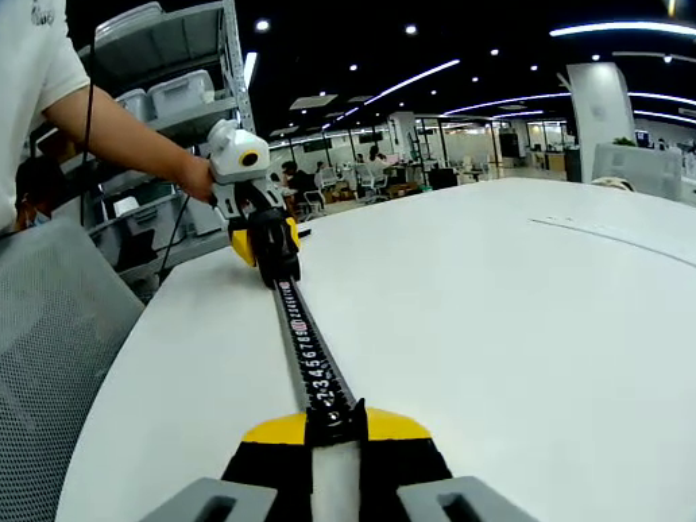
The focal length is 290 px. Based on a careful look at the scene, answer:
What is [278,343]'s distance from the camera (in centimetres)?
20.2

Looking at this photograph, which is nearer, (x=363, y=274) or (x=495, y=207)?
(x=363, y=274)

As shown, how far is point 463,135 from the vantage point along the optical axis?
5.215m

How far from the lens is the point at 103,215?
6.479ft

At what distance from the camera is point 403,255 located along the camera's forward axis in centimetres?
33.0

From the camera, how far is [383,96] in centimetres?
517.5

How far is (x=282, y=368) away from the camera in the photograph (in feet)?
0.563

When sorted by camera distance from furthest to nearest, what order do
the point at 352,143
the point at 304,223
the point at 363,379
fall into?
the point at 352,143
the point at 304,223
the point at 363,379

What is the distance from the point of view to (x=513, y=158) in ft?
16.933

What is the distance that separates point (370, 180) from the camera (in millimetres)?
5146

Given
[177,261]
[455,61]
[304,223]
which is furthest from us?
[455,61]

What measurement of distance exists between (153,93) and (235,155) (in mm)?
1135

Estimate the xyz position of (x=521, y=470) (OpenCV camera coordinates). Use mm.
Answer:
(70, 80, 73)

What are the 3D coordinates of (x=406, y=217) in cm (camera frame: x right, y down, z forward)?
(11.1, -8.2, 52.8)

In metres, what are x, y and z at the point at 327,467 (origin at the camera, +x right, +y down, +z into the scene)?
(-0.008, 0.087, 0.098)

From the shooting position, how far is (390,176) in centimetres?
489.3

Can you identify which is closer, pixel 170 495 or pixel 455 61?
pixel 170 495

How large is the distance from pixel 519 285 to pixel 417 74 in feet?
18.146

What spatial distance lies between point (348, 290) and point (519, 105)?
689.6cm

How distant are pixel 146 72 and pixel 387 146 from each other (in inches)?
199.09

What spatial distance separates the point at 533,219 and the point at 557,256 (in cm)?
17.0

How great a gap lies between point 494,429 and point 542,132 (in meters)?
6.858
